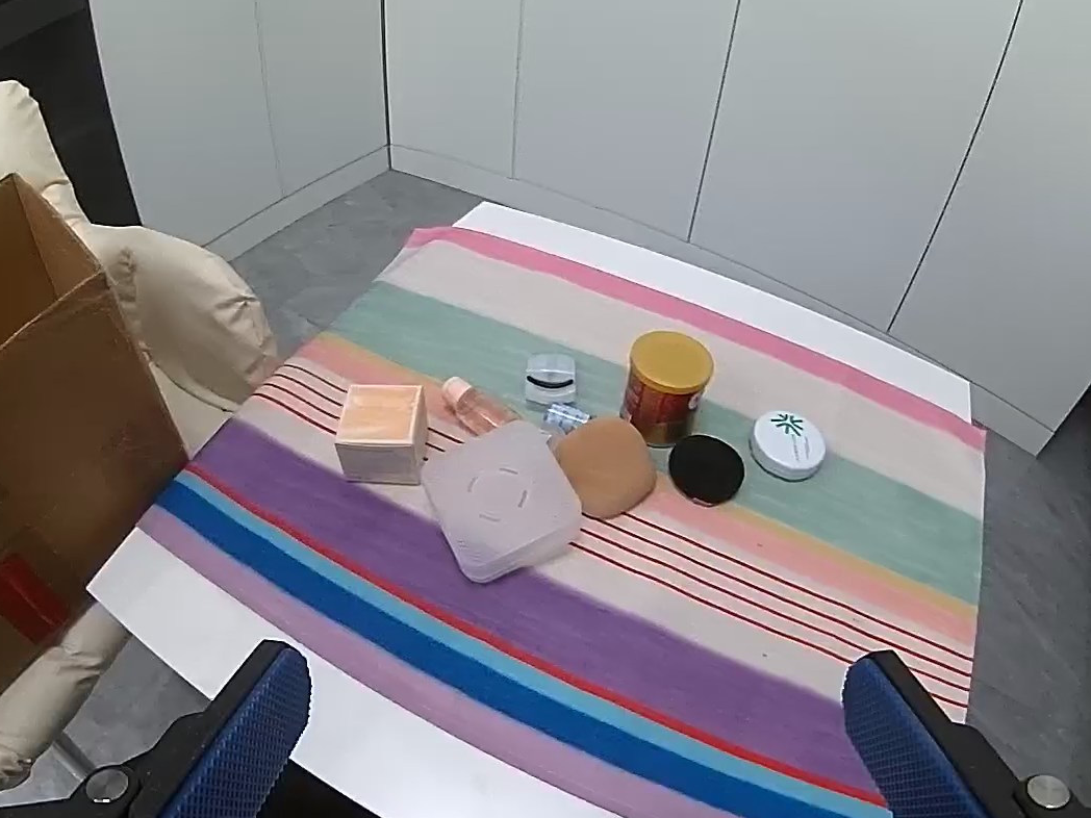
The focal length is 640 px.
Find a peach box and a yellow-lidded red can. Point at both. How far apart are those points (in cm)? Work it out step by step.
Peach box: pixel (382, 432), depth ≈ 38.6 cm
Yellow-lidded red can: pixel (667, 389), depth ≈ 41.2 cm
Offset in the image plane ≈ 18.2 cm
Depth offset = 41.2 − 38.6 = 2.6 cm
Straight-line distance = √(offset in the image plane² + depth offset²) = √(18.2² + 2.6²) = 18.4 cm
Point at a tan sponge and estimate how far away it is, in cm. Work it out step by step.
Pixel: (606, 457)
Edge pixels: (587, 422), (630, 509)
Size in pixels = √((630 − 587)² + (509 − 422)²) = 97 px
Real size ≈ 6.3 cm
Distance = focal length × real size / size in pixels = 640 × 6.3 / 97 = 41.6 cm
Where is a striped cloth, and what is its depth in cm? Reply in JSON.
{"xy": [674, 642], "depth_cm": 36.2}
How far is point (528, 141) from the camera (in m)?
1.353
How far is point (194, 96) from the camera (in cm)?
98.8
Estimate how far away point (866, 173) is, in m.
1.002
